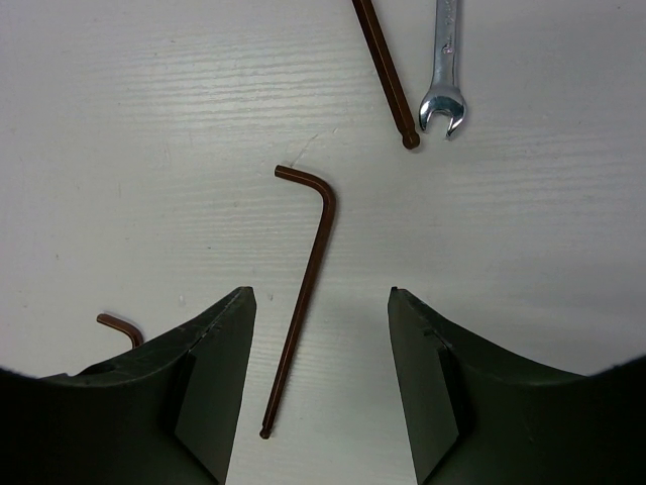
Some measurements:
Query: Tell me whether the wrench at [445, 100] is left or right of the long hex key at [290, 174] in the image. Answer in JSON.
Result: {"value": "right"}
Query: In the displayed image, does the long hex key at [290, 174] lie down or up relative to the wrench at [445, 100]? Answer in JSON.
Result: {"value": "down"}
